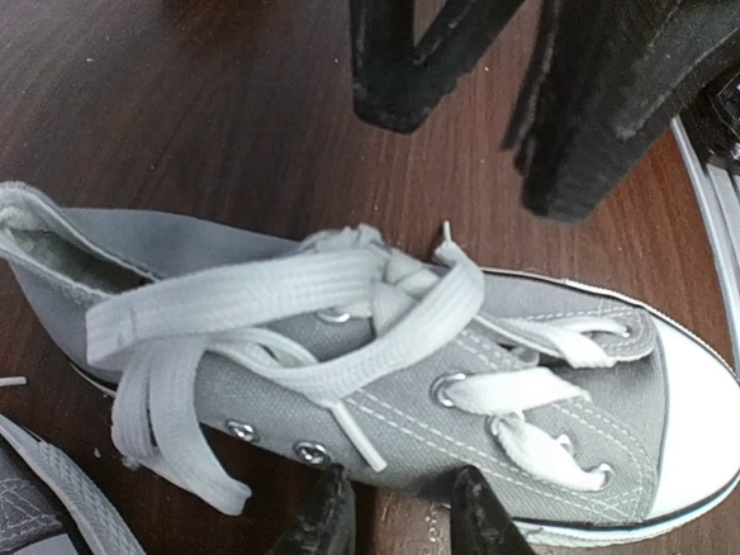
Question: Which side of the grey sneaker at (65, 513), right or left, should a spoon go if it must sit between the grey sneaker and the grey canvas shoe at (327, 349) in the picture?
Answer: right

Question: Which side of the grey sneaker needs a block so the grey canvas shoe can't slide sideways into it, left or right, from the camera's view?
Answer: right

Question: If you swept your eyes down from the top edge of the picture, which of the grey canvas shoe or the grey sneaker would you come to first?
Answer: the grey canvas shoe

